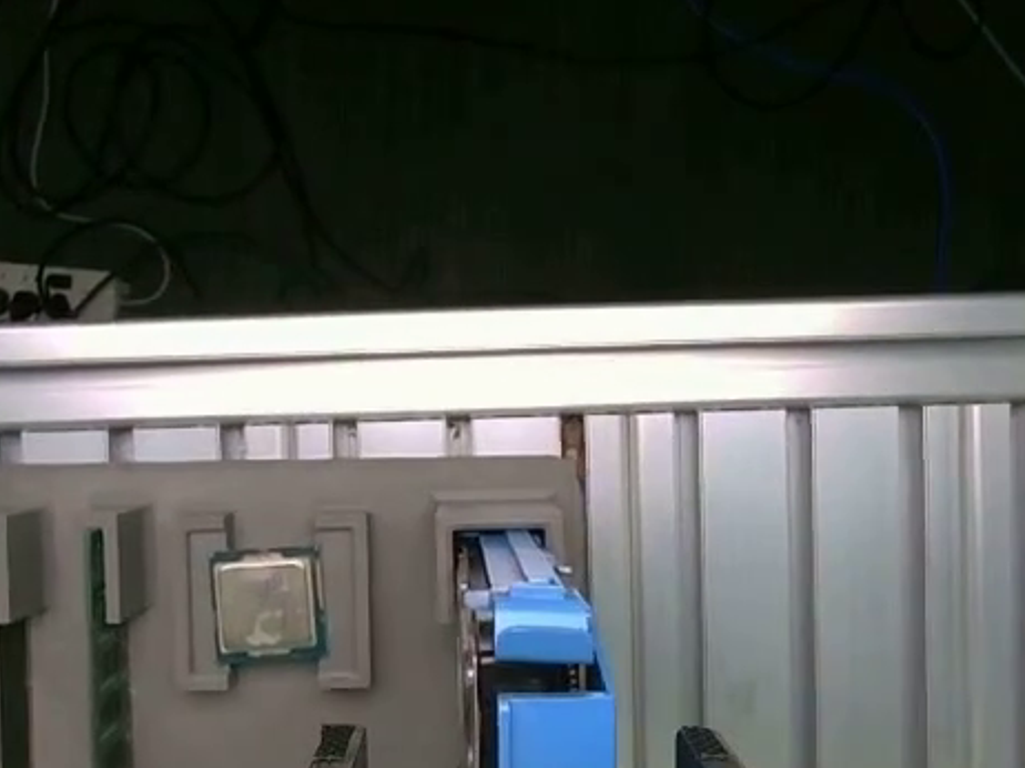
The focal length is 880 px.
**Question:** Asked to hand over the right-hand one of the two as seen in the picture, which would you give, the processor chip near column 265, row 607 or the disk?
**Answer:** the disk

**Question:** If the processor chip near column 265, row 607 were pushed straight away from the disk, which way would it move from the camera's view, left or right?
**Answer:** left

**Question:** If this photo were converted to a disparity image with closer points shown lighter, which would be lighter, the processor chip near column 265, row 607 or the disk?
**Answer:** the disk

